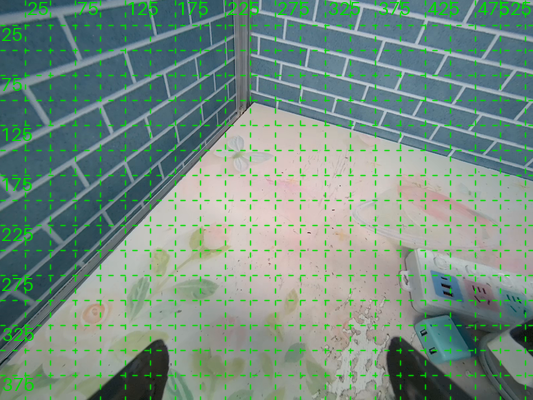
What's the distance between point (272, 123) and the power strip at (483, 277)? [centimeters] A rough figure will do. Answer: That's roughly 48 cm.
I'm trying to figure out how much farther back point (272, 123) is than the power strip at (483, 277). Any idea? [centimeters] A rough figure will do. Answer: I'd say 29 cm.
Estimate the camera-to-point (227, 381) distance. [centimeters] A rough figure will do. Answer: Close to 22 cm.
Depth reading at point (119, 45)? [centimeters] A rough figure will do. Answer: I'd estimate 31 cm.
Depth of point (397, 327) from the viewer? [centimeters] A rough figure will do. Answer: That's 26 cm.
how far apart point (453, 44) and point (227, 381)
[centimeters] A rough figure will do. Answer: I get 63 cm.
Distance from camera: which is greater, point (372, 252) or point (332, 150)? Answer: Point (332, 150).
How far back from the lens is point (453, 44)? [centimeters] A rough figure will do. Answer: 43 cm.
